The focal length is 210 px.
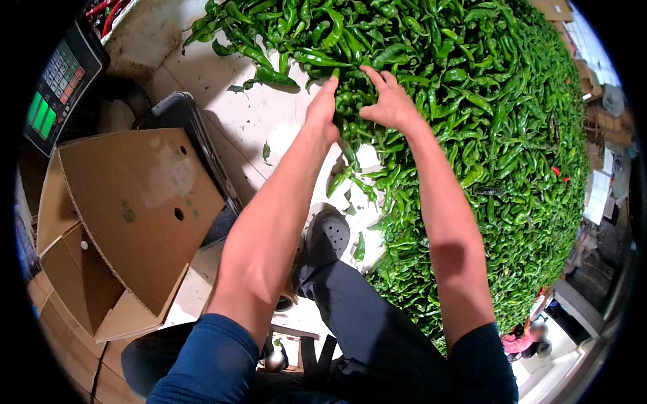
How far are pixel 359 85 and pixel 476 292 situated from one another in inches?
16.45

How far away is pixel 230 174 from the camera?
45.7 cm

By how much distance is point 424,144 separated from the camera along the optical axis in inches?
11.06

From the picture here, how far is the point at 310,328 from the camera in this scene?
0.68 metres

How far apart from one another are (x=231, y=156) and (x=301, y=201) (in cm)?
27.3

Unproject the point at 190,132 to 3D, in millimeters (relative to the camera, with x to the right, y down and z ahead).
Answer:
(-268, -138, 315)

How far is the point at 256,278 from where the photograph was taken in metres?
0.21

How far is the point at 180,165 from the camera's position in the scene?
0.25m

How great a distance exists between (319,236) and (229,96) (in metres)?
0.40

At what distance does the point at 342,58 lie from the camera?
1.235 ft

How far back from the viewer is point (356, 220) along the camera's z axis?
22.10 inches

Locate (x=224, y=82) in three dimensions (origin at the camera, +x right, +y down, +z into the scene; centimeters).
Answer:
(-24.2, -28.0, 36.9)

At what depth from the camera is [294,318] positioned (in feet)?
2.14

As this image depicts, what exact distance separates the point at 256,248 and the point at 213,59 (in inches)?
17.39

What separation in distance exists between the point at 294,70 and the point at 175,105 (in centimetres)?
27.1

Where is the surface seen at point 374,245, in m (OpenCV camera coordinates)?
(0.133, 0.123, 0.601)

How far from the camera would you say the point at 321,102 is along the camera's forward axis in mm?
331

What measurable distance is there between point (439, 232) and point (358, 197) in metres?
0.29
